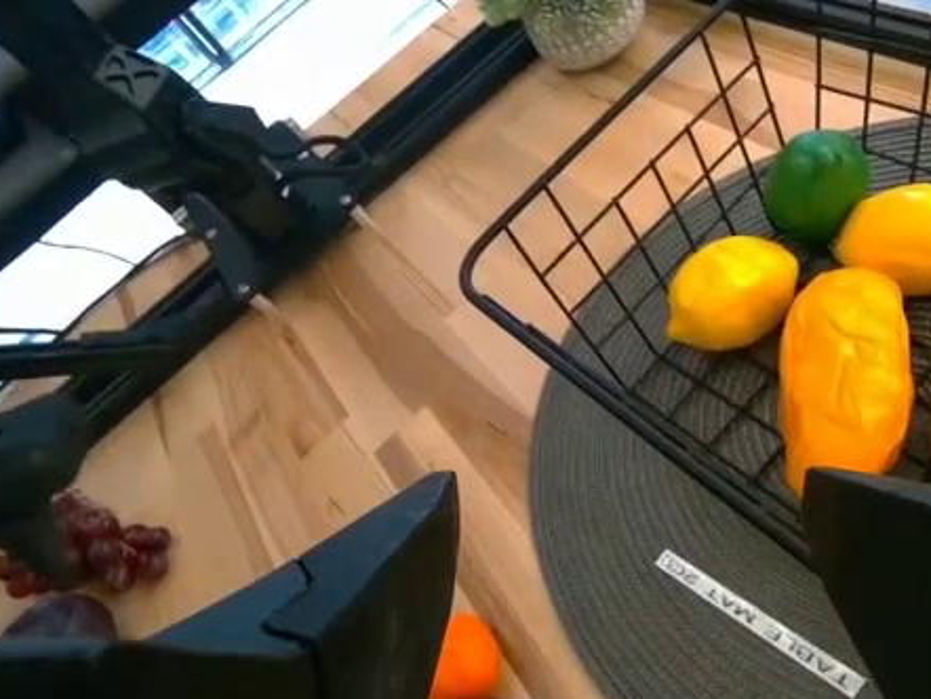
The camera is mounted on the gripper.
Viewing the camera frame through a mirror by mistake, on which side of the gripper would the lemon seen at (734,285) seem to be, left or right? left
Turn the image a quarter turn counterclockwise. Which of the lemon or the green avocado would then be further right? the lemon
